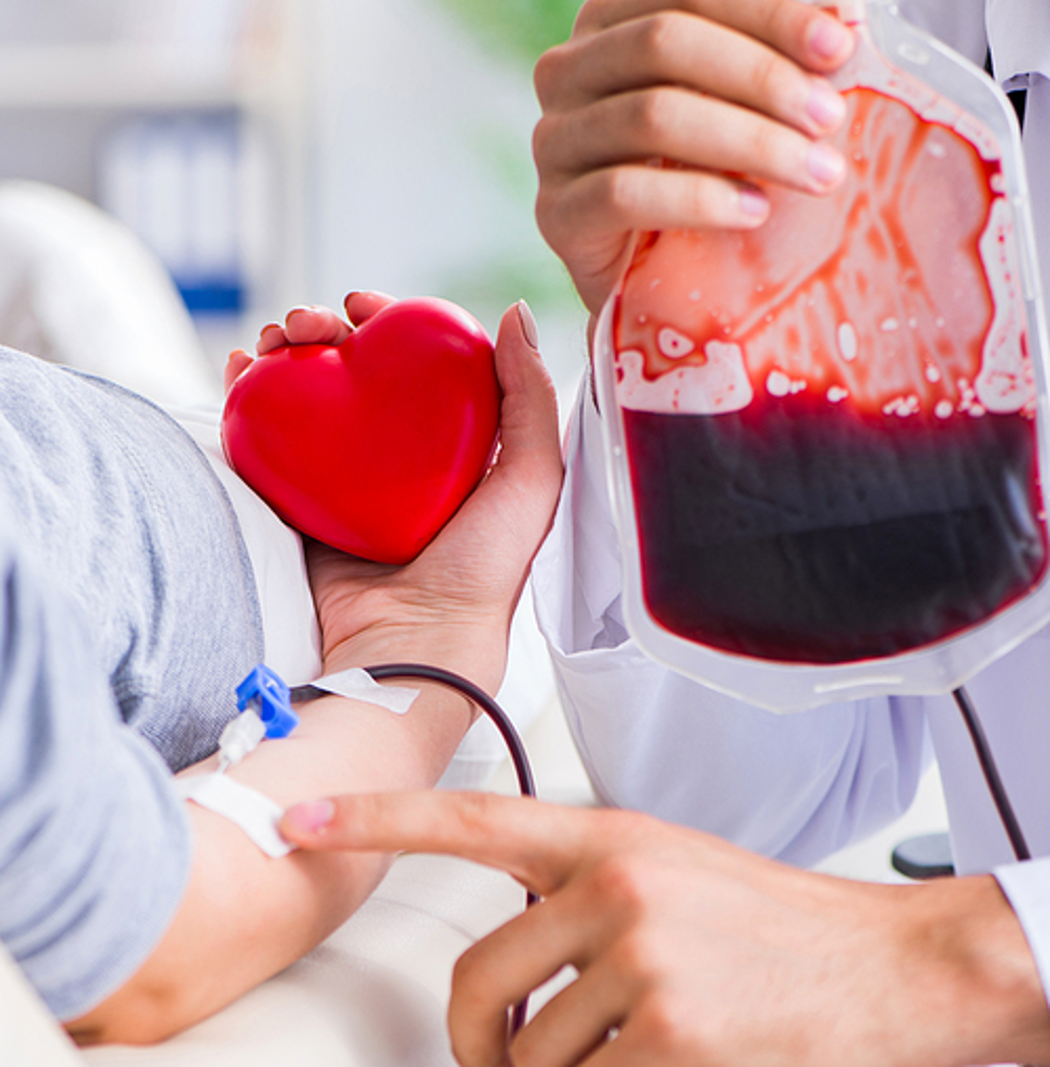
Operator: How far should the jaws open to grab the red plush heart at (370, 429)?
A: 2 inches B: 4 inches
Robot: B
